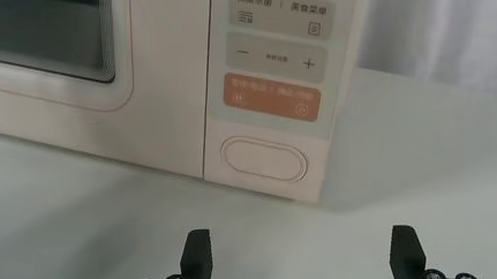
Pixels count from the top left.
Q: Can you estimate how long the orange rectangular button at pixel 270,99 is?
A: 5.8 cm
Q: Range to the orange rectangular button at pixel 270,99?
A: 27.6 cm
